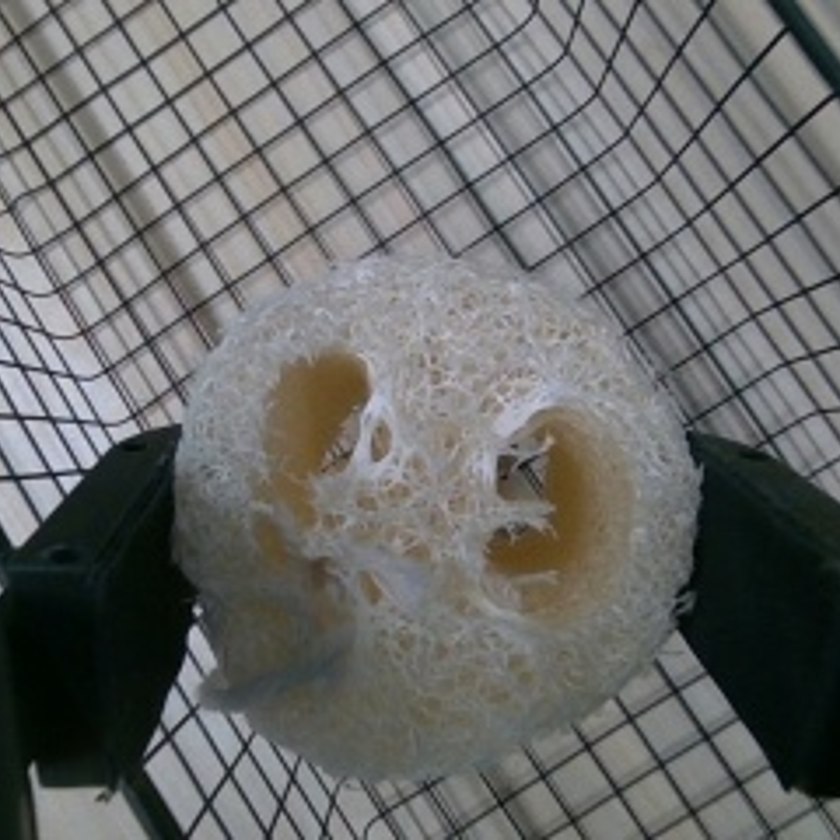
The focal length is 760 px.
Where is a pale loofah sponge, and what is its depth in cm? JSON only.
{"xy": [442, 596], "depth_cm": 7.7}
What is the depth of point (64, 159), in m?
0.202
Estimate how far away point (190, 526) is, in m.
0.084
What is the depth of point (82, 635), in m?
0.068
